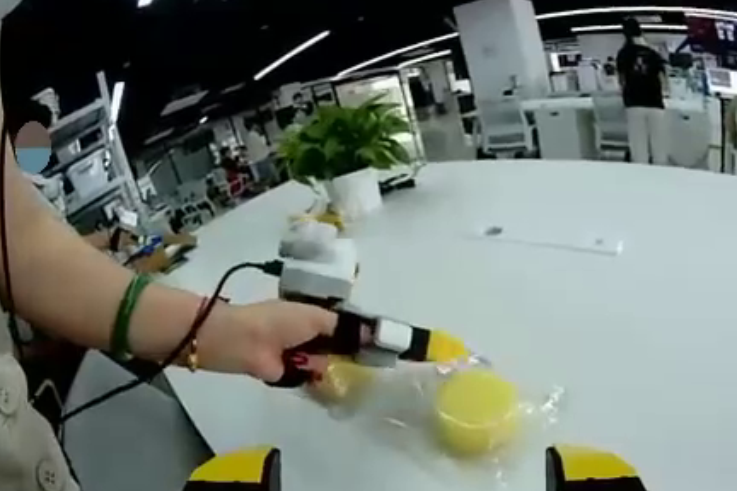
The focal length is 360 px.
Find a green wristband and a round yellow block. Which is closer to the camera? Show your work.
Green wristband: pixel (125, 316), depth ≈ 21.7 cm
Round yellow block: pixel (478, 408), depth ≈ 29.5 cm
Depths: 21.7 < 29.5
Closer to the camera: green wristband
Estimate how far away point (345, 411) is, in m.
0.382
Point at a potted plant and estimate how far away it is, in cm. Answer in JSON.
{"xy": [347, 147], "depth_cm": 84.9}
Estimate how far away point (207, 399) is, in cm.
44.8
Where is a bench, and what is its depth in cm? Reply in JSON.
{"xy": [683, 335], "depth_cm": 33.2}
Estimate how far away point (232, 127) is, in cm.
514.5
